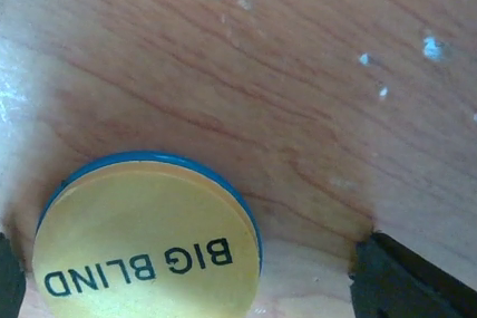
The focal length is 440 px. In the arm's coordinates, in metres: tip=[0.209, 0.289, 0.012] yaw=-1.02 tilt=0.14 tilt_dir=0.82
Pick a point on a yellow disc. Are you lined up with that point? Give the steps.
Yellow disc: pixel (148, 247)
Spot straight below the gripper: (184, 255)
Gap right in the picture ≈ -0.007 m
Gap up in the picture ≈ 0.008 m
Picture right, in the arm's axes = (cos(yaw), sin(yaw)) = (cos(-1.02), sin(-1.02)) = (0.523, -0.852)
Picture up, in the arm's axes = (-sin(yaw), cos(yaw)) = (0.852, 0.523)
Move = gap right × picture right + gap up × picture up = -0.007 × (0.523, -0.852) + 0.008 × (0.852, 0.523) = (0.003, 0.010) m
Goal = tip + move = (0.209, 0.289) + (0.003, 0.010) = (0.212, 0.299) m
Length of the move = √(0.003² + 0.010²) = 0.010 m
Lined up (within 0.02 m)? 0.010 < 0.02, so yes
